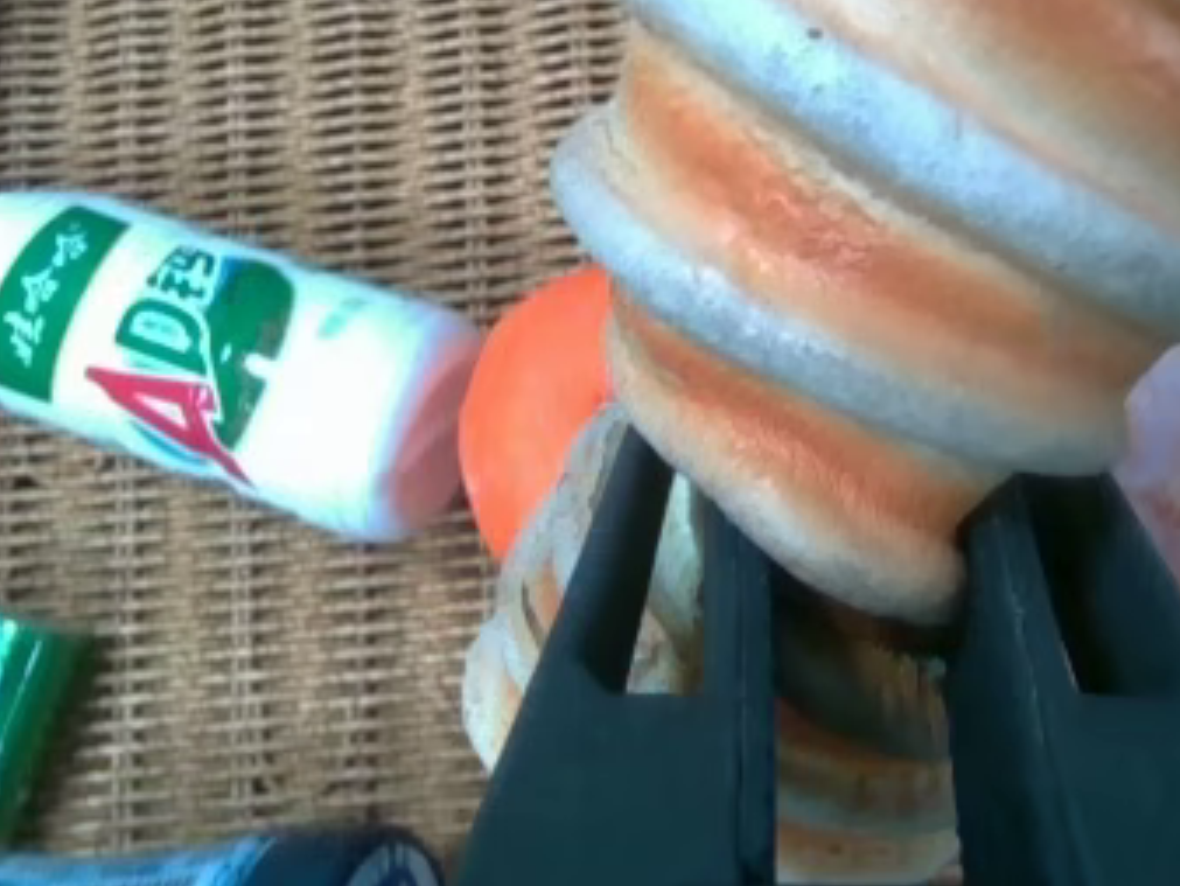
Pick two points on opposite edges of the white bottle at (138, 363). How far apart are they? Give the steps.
True size ≈ 4.7 cm
Edge pixels: (112, 442), (184, 226)
Size in the image = sqrt((184 - 112)^2 + (442 - 226)^2) = 228 px
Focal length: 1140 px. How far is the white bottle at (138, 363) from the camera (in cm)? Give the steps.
Distance from the camera = focal length * true size / size in the image = 1140 * 4.7 / 228 = 23.5 cm
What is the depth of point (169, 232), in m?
0.238
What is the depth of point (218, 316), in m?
0.224
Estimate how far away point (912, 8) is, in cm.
7.6
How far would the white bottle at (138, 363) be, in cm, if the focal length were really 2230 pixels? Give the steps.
Distance from the camera = focal length * true size / size in the image = 2230 * 4.7 / 228 = 46.0 cm
